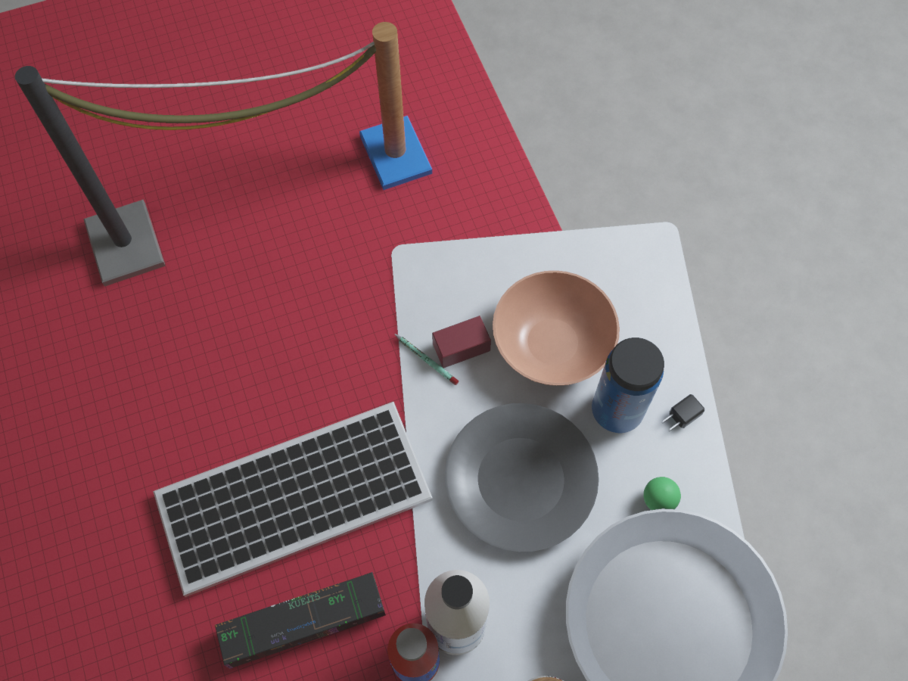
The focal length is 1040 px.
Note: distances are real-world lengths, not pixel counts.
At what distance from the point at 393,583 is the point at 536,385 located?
29.7cm

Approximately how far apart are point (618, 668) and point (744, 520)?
1.01 m

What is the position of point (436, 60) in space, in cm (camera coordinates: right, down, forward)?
(-2.5, -40.4, 149.2)

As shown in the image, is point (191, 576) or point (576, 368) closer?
point (191, 576)

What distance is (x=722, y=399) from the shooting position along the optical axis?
2.17 meters

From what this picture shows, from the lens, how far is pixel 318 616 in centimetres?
113.8

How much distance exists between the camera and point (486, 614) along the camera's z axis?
1029 mm

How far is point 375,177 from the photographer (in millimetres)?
1410

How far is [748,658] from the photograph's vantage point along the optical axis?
1145mm

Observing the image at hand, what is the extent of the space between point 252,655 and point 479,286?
0.53m

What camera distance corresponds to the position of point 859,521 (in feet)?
6.79

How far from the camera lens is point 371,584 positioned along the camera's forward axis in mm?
1152

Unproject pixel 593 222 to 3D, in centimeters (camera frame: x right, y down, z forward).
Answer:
(31.7, -26.7, 235.1)

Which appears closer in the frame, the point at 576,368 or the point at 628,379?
the point at 628,379

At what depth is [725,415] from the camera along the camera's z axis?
7.090 ft

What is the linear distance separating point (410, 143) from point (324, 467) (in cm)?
47.1
